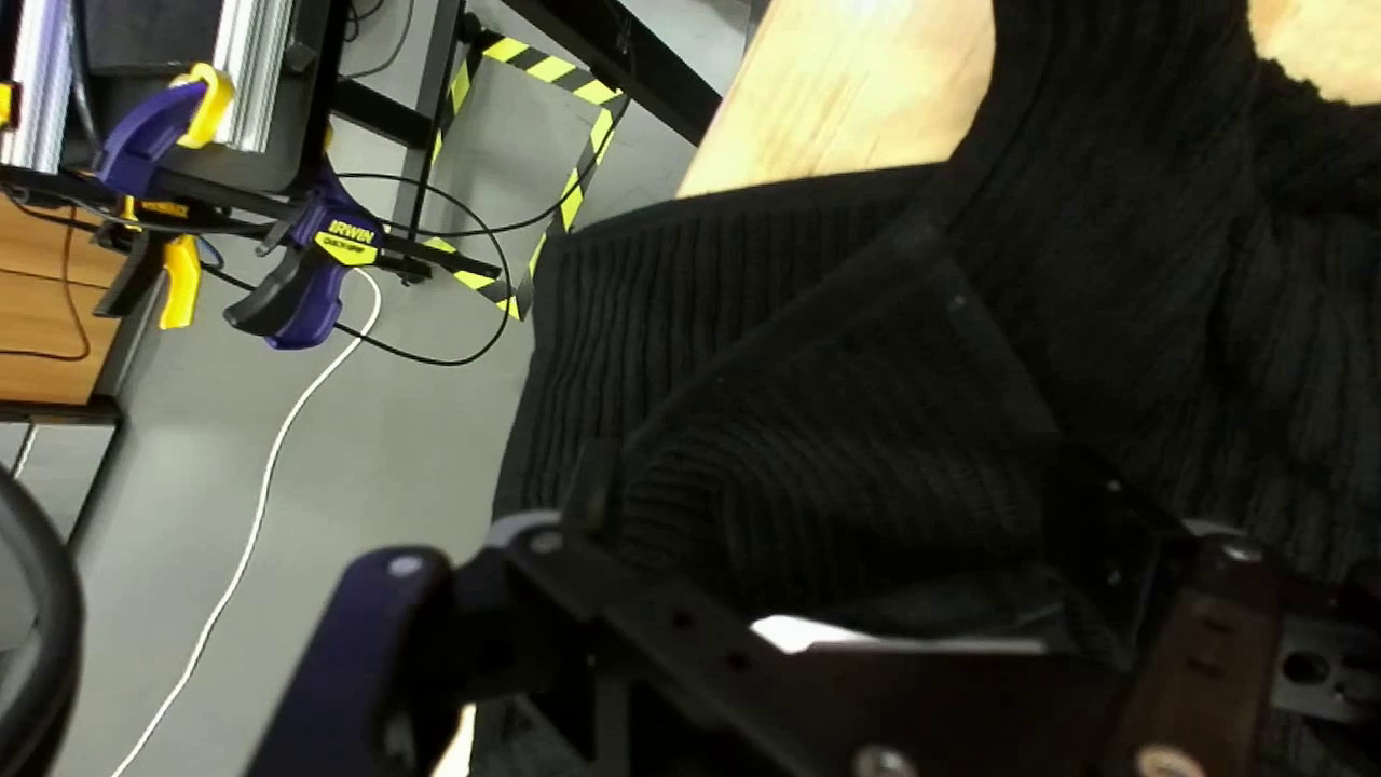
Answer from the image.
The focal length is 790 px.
Write the position of the purple clamp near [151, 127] relative to the camera as x, y, z, in inches, using the axes x right, y down, z forward. (-11.8, -5.7, 17.3)
